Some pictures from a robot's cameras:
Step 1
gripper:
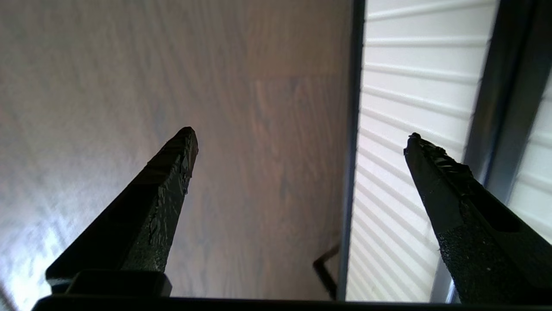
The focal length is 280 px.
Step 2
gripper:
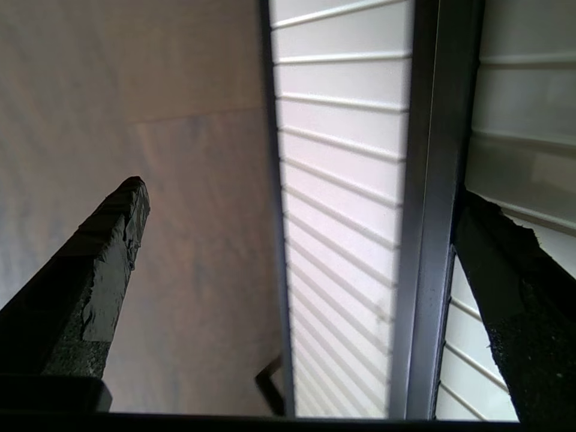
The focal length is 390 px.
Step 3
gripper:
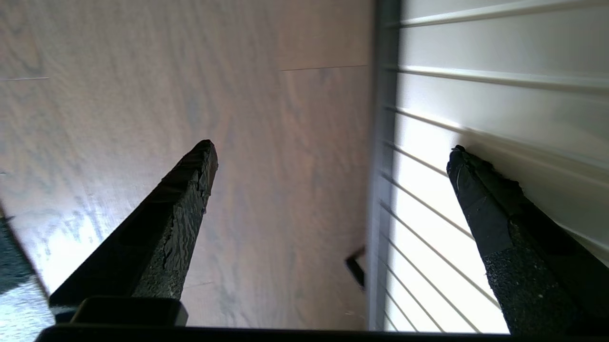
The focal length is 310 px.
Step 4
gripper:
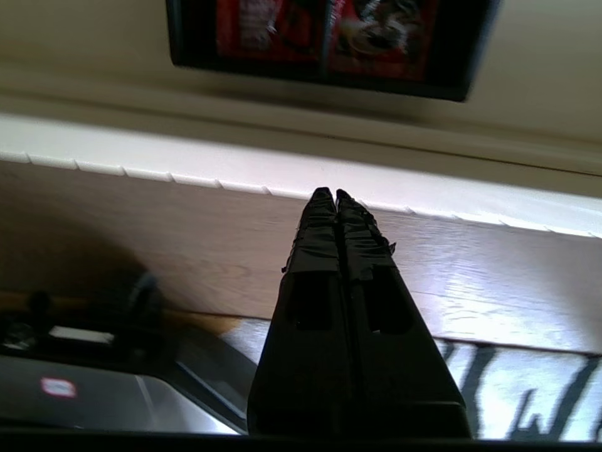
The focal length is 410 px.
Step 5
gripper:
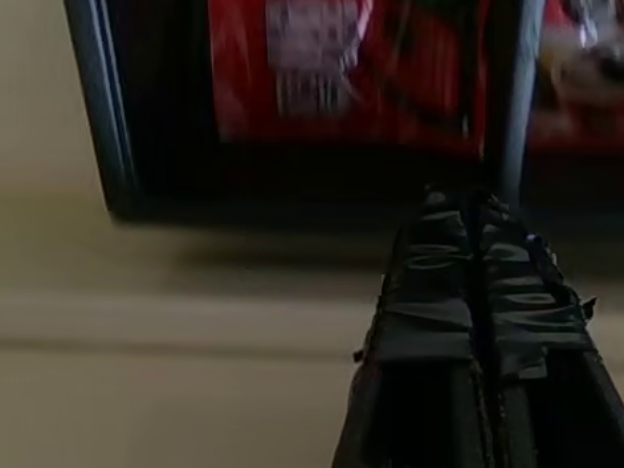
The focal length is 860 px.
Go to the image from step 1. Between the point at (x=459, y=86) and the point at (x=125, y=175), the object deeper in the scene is the point at (x=125, y=175).
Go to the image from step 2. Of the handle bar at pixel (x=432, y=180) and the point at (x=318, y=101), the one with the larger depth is the point at (x=318, y=101).
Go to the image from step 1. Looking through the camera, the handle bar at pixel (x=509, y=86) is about 132 millimeters away.
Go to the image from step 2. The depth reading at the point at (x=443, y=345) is 159 millimeters.
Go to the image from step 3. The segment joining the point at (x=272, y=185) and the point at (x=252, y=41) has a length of 211 millimeters.
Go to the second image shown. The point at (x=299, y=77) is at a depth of 220 millimeters.
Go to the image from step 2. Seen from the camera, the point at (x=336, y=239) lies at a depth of 220 millimeters.
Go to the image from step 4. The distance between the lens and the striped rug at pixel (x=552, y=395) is 755 millimeters.
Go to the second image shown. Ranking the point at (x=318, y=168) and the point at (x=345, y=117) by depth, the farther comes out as the point at (x=318, y=168).
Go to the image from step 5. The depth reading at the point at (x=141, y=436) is 173 millimeters.
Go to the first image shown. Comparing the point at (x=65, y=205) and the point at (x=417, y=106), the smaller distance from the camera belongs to the point at (x=417, y=106).
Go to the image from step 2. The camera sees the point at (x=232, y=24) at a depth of 374 millimeters.
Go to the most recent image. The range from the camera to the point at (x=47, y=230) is 234 millimeters.
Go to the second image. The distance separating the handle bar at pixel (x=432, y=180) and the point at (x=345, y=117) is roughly 64 millimeters.
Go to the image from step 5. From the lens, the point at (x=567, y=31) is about 218 millimeters away.
